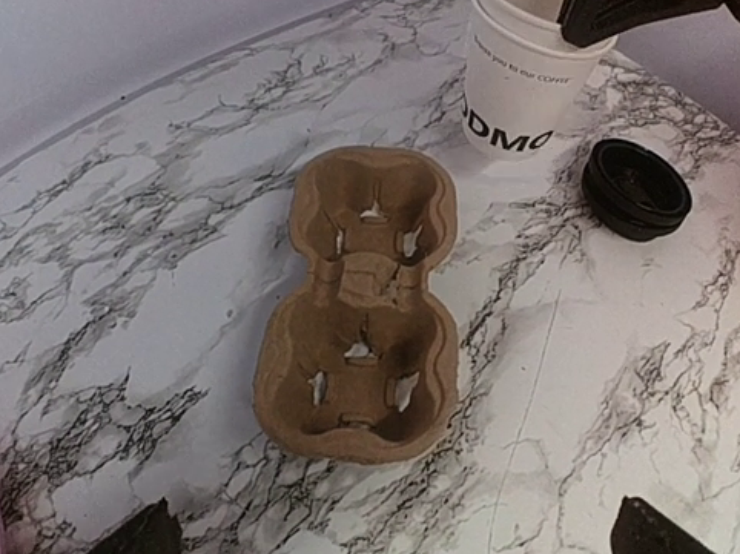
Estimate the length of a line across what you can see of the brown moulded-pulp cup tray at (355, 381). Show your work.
Actual span ~ 9.1 cm
Opposite edges: (278, 305), (442, 305)
Span in pixels = 442 - 278 = 164 px
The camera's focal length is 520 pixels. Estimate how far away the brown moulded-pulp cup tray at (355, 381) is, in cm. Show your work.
Distance = focal length * actual span / span in pixels = 520 * 9.1 / 164 = 28.9 cm
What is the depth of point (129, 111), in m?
0.45
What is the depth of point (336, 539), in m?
0.25
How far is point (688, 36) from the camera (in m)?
0.51
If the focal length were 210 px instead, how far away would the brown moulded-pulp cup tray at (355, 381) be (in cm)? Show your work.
Distance = focal length * actual span / span in pixels = 210 * 9.1 / 164 = 11.7 cm
